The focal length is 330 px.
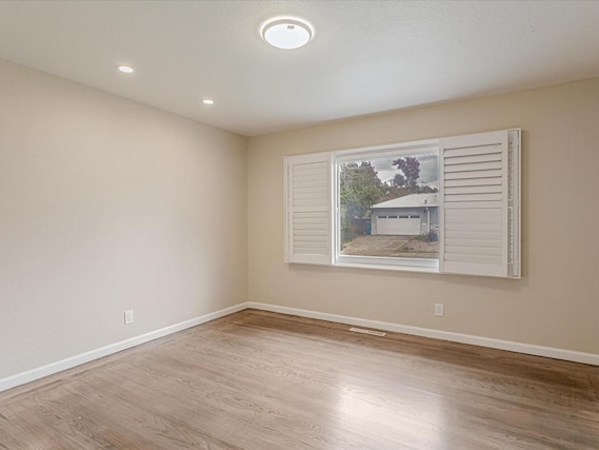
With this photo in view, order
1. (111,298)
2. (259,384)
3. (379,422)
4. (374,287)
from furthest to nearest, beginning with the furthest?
(374,287) → (111,298) → (259,384) → (379,422)

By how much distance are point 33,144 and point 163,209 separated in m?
1.28

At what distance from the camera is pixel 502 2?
6.03 feet

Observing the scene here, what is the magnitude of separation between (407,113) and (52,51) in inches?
127

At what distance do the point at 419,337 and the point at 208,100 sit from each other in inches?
131

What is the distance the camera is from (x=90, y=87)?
304 cm

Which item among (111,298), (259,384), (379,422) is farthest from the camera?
(111,298)

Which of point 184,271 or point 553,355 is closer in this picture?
point 553,355

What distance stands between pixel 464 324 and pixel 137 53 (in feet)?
12.4

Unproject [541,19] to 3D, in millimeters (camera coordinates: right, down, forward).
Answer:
(1470, -1245, 1982)

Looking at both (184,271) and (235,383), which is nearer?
(235,383)

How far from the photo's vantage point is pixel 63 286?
2.86 m

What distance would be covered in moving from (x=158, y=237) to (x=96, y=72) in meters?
1.66

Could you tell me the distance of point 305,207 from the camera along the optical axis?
433 cm

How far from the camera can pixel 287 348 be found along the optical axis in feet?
10.8

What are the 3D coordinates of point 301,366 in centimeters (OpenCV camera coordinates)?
(2, 124, 289)

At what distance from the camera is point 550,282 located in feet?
9.68

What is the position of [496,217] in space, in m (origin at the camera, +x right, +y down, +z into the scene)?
(1.88, -0.07, 3.12)

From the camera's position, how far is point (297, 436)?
1939 millimetres

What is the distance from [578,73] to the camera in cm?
269

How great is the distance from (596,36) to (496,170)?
1.21 meters

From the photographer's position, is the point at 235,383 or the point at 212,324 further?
the point at 212,324

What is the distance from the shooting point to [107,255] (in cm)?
318
